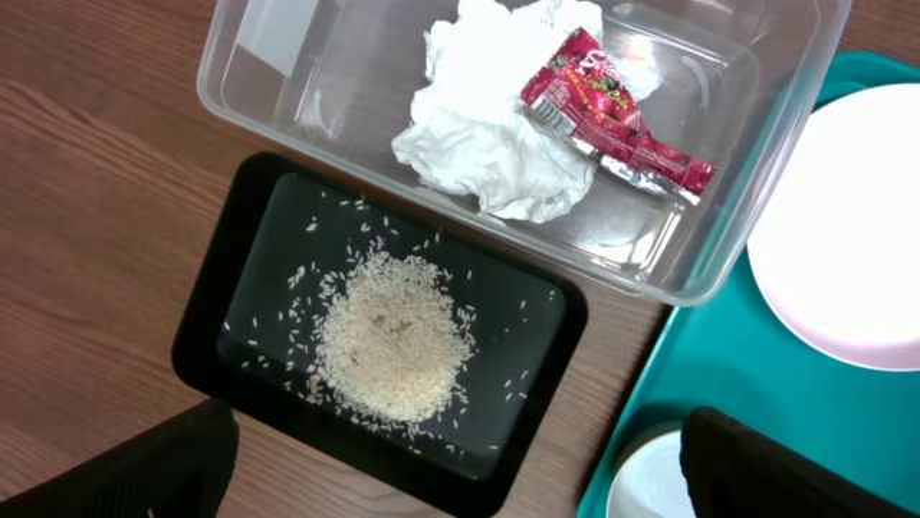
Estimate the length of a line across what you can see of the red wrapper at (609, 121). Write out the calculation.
Physical size ~ 12.9 cm
Edges: (550, 62), (688, 200)
Size in the image = sqrt((688 - 550)**2 + (200 - 62)**2) = 195 px
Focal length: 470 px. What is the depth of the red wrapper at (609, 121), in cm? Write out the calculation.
Distance = focal length * physical size / size in the image = 470 * 12.9 / 195 = 31.1 cm
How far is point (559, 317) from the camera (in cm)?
35.3
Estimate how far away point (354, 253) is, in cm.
36.9
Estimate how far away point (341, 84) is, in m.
0.362
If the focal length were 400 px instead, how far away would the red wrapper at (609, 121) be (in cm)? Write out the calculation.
Distance = focal length * physical size / size in the image = 400 * 12.9 / 195 = 26.5 cm
